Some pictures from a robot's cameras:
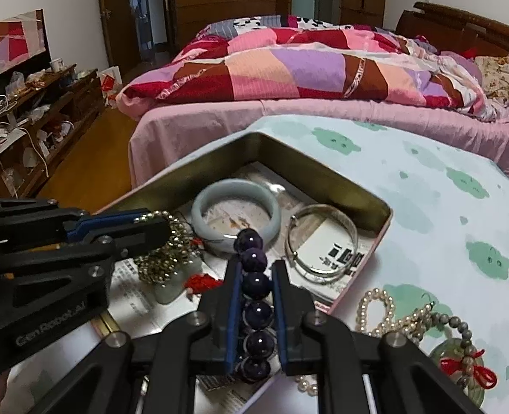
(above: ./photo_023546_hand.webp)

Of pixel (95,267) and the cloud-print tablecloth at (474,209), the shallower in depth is pixel (95,267).
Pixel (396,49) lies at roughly 104.3 centimeters from the camera.
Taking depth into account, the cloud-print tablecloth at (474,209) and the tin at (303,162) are 22.0 centimeters apart.
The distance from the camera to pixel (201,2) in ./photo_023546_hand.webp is 230.8 centimeters.
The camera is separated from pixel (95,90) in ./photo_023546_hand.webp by 174.3 centimeters.
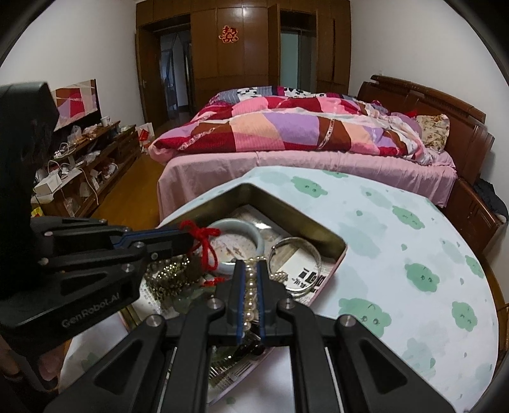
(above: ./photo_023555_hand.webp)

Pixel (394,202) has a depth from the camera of 28.3 centimeters.
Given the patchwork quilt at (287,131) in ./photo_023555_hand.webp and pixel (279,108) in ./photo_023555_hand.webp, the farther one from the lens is pixel (279,108) in ./photo_023555_hand.webp.
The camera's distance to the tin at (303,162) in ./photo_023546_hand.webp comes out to 22.4 centimeters.
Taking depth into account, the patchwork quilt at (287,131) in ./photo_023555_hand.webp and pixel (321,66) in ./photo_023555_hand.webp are 273.8 centimeters apart.
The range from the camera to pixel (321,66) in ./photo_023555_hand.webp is 227.9 centimeters.
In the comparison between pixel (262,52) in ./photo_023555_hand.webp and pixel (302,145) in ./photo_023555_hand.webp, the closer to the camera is pixel (302,145) in ./photo_023555_hand.webp.
